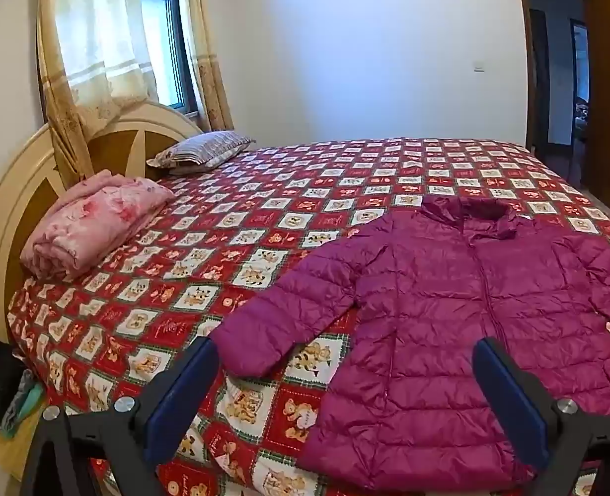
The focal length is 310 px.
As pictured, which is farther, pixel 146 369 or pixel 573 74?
pixel 573 74

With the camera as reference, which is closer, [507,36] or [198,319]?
[198,319]

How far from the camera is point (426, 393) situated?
0.995 feet

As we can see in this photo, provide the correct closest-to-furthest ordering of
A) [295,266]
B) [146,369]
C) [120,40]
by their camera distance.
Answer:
[146,369], [295,266], [120,40]

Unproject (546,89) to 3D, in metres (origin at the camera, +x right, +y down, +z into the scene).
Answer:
(3.180, -2.206, 2.762)

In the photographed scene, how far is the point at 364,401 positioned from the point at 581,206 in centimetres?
84.6

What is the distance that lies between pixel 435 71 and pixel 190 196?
79.66 inches

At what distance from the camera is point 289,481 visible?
0.853 feet

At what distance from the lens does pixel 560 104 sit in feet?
9.124

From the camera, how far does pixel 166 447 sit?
0.072m

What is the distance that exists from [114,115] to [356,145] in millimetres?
1244

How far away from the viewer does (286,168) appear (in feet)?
4.233

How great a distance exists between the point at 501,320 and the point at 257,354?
345 millimetres

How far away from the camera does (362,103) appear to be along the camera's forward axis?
2234mm

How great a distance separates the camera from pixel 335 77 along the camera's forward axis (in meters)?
2.176

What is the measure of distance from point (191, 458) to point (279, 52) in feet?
8.621

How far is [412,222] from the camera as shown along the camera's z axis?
618mm

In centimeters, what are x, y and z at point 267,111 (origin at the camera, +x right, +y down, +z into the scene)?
(-34.4, -116.9, 244.8)

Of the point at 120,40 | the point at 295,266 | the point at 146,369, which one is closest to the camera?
the point at 146,369

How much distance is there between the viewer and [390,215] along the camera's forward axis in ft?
2.152

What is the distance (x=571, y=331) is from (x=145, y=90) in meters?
1.968

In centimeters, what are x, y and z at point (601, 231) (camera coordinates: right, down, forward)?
(73.0, -4.5, 48.9)

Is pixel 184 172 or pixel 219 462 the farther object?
pixel 184 172
